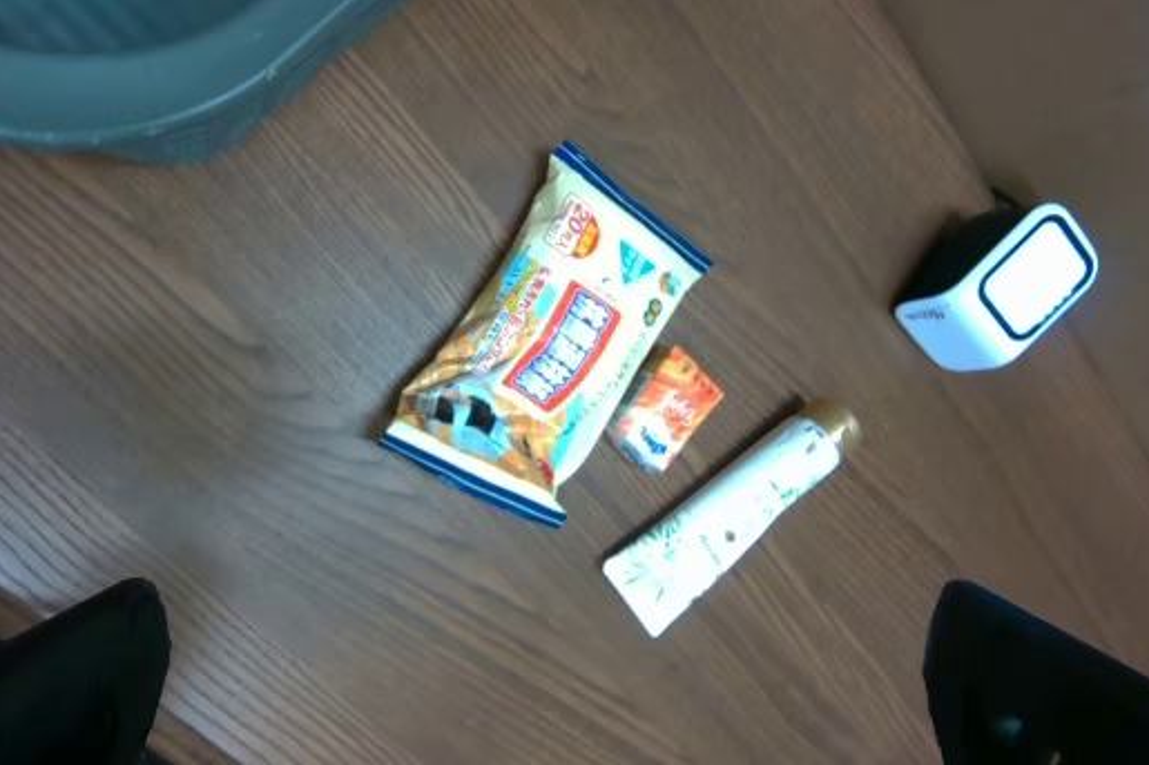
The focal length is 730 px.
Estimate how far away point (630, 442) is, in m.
0.48
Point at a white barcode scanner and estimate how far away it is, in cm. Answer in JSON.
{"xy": [1009, 270], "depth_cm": 54.9}
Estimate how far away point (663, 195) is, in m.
0.52
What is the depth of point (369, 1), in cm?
34.7
